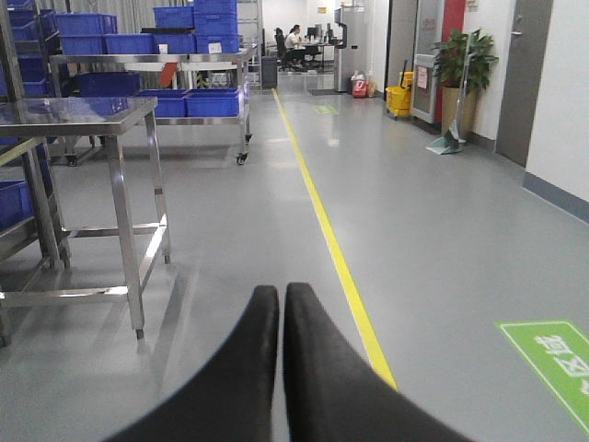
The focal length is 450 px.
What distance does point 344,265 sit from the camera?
2098 mm

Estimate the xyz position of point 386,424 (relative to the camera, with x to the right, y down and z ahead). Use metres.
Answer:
(0.013, 0.030, 0.062)

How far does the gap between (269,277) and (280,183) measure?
131.1cm

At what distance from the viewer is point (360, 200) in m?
2.917

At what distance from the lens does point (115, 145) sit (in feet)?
4.488

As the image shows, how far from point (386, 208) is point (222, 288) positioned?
4.164ft

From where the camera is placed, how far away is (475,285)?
6.339ft

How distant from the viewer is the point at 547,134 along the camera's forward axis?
284.5cm

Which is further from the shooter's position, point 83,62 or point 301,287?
point 83,62

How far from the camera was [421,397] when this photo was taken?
134.6 cm

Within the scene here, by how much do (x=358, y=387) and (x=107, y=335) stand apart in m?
1.750

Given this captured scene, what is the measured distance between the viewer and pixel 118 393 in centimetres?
137.1

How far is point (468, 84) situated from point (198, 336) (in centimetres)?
340.1

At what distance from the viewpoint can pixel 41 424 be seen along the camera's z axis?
1.263m

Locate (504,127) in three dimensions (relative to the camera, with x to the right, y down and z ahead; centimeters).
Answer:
(179.0, -61.2, 376.8)

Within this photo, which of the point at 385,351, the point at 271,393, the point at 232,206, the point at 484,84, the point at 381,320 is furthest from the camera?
the point at 484,84

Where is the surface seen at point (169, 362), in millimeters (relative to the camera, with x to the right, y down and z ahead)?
(-384, 526, 1496)

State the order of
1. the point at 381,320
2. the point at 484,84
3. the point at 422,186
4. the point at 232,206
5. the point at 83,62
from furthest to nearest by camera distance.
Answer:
1. the point at 484,84
2. the point at 83,62
3. the point at 422,186
4. the point at 232,206
5. the point at 381,320

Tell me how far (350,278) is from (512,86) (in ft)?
8.445

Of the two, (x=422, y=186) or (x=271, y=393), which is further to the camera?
(x=422, y=186)

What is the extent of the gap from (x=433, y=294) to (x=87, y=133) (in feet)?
4.671

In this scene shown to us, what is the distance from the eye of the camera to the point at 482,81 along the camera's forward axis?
3943 millimetres

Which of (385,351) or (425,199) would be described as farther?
(425,199)
